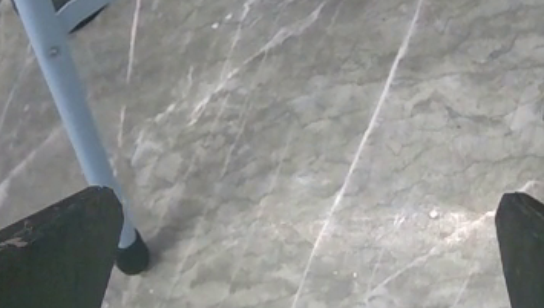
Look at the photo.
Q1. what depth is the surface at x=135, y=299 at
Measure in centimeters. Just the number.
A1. 39.4

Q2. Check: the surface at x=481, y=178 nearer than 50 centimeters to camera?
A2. yes

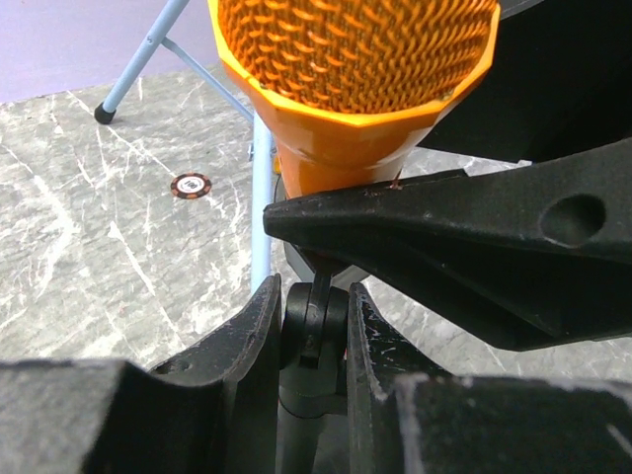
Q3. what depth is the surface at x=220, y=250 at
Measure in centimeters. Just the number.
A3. 38.9

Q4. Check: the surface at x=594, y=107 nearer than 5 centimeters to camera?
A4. no

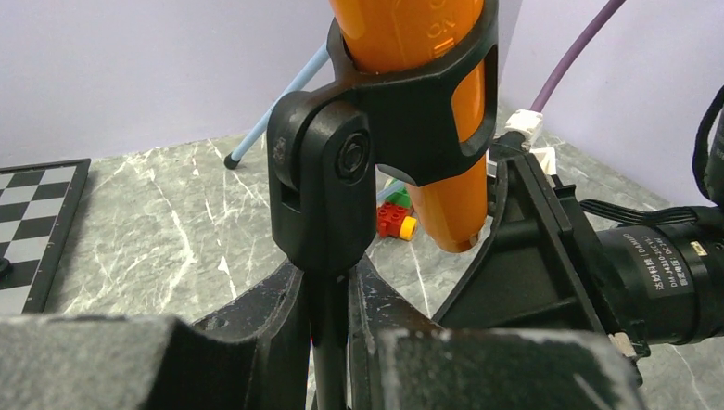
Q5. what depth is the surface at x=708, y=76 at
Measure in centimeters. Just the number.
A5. 53.4

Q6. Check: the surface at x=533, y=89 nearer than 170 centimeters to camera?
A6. yes

